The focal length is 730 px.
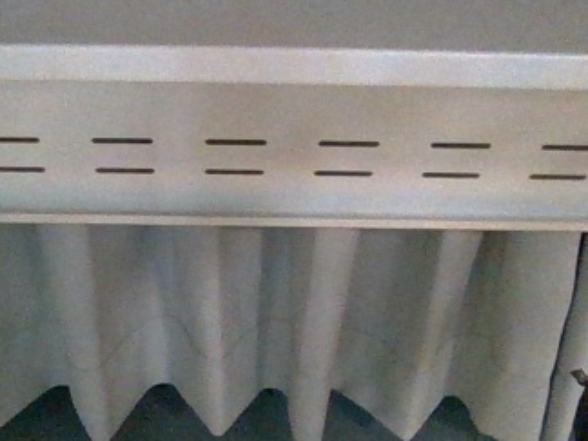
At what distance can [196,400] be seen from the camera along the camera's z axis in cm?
79.8

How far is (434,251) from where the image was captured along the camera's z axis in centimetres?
71.5

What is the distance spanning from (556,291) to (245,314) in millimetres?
302

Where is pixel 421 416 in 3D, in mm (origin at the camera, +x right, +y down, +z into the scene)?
(138, 214, 810)

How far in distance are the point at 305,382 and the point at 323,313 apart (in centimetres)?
9.2

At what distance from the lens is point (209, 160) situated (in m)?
0.52

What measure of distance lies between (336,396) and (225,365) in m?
0.17

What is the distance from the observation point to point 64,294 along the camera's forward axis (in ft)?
2.27

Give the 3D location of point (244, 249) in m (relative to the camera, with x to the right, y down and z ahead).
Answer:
(-0.050, 0.029, 0.712)

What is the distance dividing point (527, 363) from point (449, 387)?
12.2cm

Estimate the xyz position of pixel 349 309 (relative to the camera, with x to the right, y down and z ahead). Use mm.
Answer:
(58, 97, 800)

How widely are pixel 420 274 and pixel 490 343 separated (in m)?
0.12

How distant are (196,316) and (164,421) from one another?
6.61 inches

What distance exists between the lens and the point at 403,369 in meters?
0.80

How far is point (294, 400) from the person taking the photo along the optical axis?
0.80m

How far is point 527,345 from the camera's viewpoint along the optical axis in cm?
75.6

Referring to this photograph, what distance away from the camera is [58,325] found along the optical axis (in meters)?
0.76

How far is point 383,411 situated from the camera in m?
0.84
